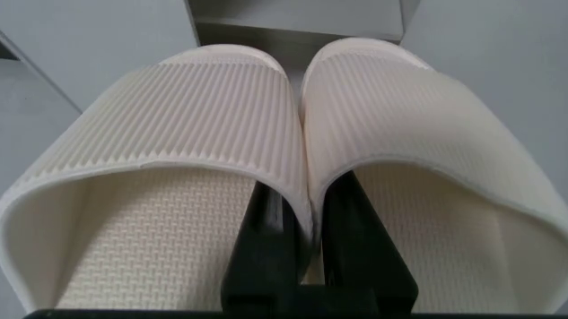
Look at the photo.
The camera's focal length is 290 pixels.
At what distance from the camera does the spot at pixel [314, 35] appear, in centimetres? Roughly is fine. 37 centimetres
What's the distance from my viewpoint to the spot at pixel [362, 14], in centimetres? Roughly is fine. 38 centimetres
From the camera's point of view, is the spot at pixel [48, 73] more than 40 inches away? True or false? false
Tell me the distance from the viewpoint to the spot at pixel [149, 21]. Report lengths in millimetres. 325 millimetres
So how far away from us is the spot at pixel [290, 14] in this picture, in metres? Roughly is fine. 0.38 metres
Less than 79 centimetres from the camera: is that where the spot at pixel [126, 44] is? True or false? true
